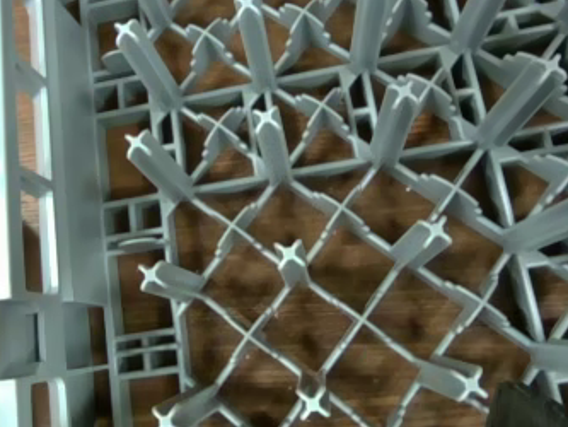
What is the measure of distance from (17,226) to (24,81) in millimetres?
76

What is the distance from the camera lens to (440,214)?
0.291m

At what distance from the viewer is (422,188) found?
0.936 feet

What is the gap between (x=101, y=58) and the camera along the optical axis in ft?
1.019

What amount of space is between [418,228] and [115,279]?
156mm

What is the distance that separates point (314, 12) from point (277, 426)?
22.1 centimetres

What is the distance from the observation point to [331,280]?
28.8cm

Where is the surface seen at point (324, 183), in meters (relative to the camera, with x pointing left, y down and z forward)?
(-0.021, -0.016, 0.296)

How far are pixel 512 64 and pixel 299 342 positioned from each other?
17.4 centimetres

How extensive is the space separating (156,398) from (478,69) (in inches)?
9.41

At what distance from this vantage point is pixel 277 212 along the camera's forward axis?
0.969 feet

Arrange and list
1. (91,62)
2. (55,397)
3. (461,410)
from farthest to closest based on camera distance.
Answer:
(91,62), (461,410), (55,397)

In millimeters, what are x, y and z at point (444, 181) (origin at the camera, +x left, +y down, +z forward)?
(-74, -15, 268)

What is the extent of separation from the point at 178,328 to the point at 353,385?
0.298 ft

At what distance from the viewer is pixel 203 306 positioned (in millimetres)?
287

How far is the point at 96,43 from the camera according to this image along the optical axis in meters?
0.314

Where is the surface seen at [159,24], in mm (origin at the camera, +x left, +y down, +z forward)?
(71, -107, 306)

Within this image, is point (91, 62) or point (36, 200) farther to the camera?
point (91, 62)

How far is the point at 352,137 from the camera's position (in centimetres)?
29.0

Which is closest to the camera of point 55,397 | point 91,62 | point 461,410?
point 55,397

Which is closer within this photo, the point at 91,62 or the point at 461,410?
the point at 461,410

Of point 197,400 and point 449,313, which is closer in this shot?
point 197,400

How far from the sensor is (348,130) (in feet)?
0.956
